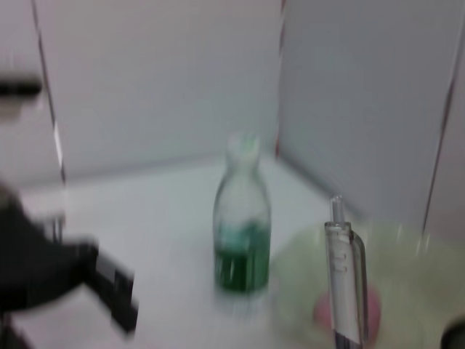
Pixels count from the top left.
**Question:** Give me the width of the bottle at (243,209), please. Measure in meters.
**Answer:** 0.06

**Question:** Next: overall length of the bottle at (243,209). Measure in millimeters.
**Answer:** 159

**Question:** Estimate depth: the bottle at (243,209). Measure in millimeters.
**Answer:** 417

